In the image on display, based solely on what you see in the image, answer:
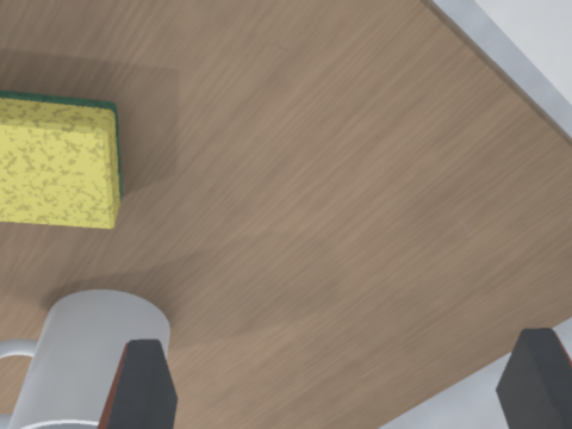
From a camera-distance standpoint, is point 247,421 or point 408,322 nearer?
point 408,322

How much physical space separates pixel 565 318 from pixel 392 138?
0.219 meters

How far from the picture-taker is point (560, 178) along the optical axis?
29.2cm

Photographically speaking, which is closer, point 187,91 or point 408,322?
point 187,91

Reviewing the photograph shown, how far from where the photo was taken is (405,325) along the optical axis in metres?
0.374

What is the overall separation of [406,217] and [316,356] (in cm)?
14.5

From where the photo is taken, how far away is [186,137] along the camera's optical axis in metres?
0.260

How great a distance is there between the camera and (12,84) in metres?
0.237

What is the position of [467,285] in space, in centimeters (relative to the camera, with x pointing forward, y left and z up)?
(34.8, -12.1, -4.7)

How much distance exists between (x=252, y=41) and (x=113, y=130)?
2.97 inches

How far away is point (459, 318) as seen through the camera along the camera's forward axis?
37.2 cm

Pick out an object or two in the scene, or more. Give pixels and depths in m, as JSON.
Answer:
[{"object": "mug", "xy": [64, 362], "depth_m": 0.290}, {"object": "sponge", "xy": [13, 156], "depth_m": 0.231}]

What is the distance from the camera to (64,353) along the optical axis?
11.63 inches

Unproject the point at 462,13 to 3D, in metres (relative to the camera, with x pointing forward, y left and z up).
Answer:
(0.734, -0.248, 0.281)

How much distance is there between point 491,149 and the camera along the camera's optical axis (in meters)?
0.276

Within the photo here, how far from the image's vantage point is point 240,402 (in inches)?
16.88

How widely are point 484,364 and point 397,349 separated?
0.255 feet
